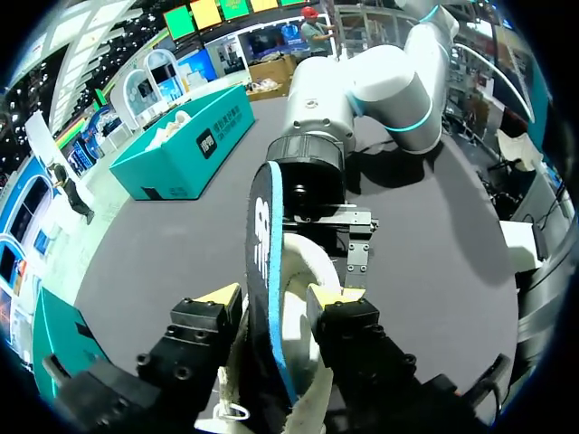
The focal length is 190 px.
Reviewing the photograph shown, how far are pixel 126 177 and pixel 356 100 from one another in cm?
53.2

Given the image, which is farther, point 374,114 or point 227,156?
point 227,156

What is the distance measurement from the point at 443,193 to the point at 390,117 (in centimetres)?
17.6

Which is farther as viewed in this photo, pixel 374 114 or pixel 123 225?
pixel 123 225

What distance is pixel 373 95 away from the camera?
0.584ft

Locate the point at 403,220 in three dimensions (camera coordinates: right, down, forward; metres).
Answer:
(0.178, 0.006, 0.241)

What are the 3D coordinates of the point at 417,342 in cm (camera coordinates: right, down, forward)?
(15.0, 14.0, 13.8)

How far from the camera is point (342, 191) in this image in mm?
161

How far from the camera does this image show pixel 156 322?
21.6cm

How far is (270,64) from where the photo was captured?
6.928ft

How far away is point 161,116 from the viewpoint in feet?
6.08

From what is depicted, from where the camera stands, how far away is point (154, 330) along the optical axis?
206 millimetres

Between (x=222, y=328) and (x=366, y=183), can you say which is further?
(x=366, y=183)

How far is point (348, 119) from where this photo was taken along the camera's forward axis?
20.1 centimetres

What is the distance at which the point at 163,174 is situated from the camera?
1.076 feet

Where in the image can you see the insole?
(263, 245)

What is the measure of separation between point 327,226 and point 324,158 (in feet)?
0.23

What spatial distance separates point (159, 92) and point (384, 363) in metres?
6.14
